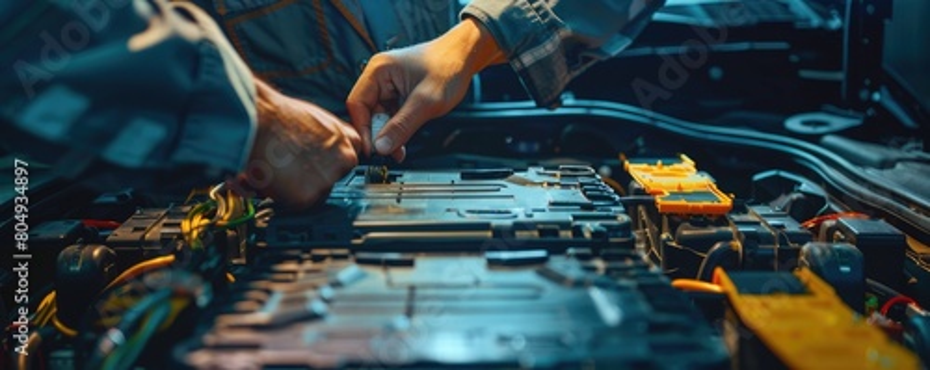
Prompt: The yellow plastic component at pixel (x=679, y=186) nearer to the lens than the point at (x=451, y=145)? Answer yes or no.
Response: yes

Prompt: Can you tell if the yellow wire at pixel (x=142, y=268) is closer to the camera than the point at (x=731, y=69)? Answer yes or no.
Response: yes

Prompt: Judging from the image, how far is the yellow wire at pixel (x=142, y=268) from the car battery pack at pixel (x=462, y=211) (meters)? Tell me briefly.
Response: Looks like 0.309 m.

Prompt: Checking: how far is the car battery pack at pixel (x=462, y=211) from my camera right now (meters)? Tell me briefly.
Response: Approximately 1.071 m.

